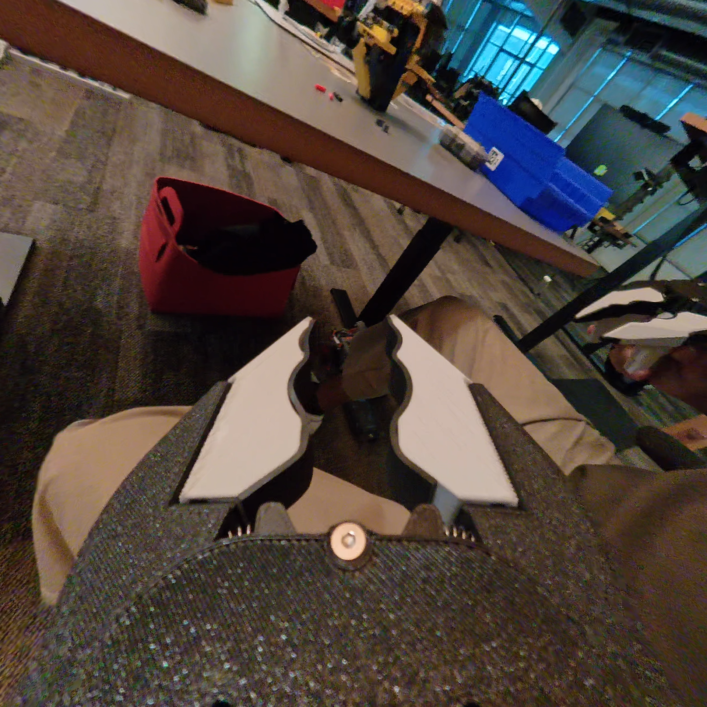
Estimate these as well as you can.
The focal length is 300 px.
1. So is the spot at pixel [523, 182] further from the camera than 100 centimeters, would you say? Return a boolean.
false
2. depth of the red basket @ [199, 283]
83.6 centimeters
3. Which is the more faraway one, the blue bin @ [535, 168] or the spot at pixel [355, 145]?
the blue bin @ [535, 168]
